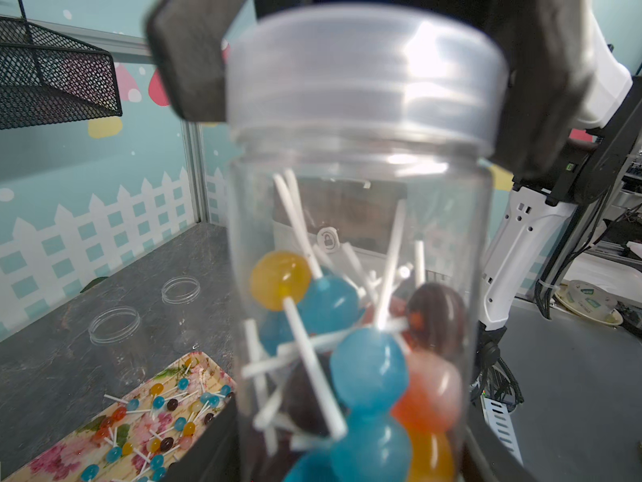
pixel 612,416 depth from viewpoint - 0.437 metres
depth of pixel 250,373 - 0.060 metres
farther item, pixel 514,214 vs pixel 632,20 - Pixel 632,20
pixel 514,214 / pixel 632,20 distance - 0.476 metres
nearer item, pixel 59,219 vs pixel 95,363 - Pixel 95,363
true distance pixel 612,416 to pixel 250,373 - 0.707 metres
distance from camera to pixel 151,230 - 0.778 metres
pixel 95,363–pixel 151,230 distance - 0.380 metres
